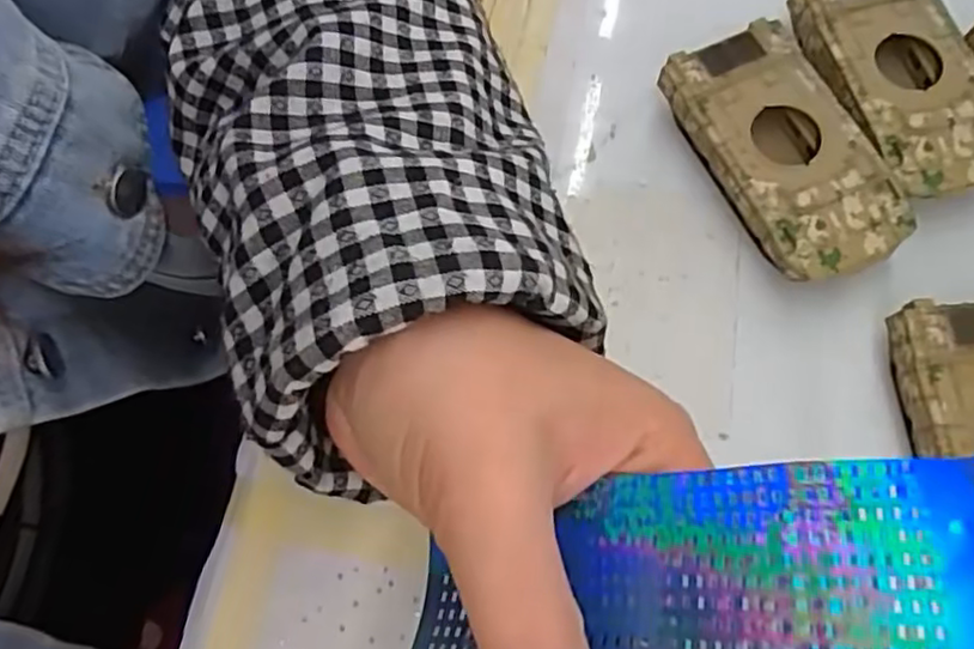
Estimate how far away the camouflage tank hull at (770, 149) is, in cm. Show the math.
Endpoints: (714, 43), (862, 269)
Real size: about 9.8 cm
Size in pixels = sqrt((862 - 714)^2 + (269 - 43)^2) = 270 px
Focal length: about 750 px
Depth = focal length * real size / size in pixels = 750 * 9.8 / 270 = 27.2 cm
